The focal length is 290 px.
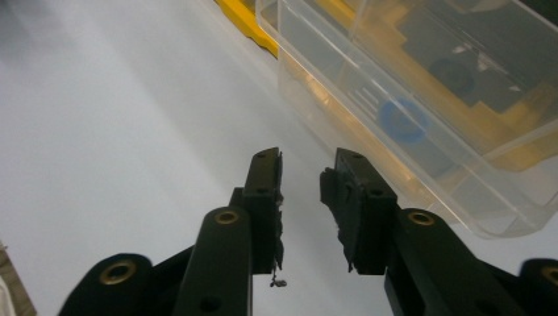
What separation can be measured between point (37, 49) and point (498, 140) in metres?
0.448

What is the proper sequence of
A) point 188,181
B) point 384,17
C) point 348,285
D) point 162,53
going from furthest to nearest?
point 162,53 → point 188,181 → point 348,285 → point 384,17

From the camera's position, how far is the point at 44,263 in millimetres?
250

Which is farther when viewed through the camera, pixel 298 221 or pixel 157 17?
pixel 157 17

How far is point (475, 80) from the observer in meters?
0.164

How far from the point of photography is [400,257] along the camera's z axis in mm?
71

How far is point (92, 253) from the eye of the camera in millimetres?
255

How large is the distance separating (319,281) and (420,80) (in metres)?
0.184

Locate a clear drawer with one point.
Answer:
(420, 125)

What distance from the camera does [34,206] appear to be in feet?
0.873

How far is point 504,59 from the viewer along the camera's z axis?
5.84 inches

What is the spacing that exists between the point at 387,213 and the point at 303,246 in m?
0.199

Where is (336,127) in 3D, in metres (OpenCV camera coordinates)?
(0.061, -0.032, 0.302)

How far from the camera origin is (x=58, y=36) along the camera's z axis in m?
0.331

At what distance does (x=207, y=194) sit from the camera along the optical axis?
0.910 feet

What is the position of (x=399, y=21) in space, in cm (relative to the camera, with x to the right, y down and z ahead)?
(7.6, -8.6, 17.9)

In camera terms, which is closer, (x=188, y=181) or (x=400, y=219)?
(x=400, y=219)

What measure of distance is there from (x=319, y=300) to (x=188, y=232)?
13.2 centimetres
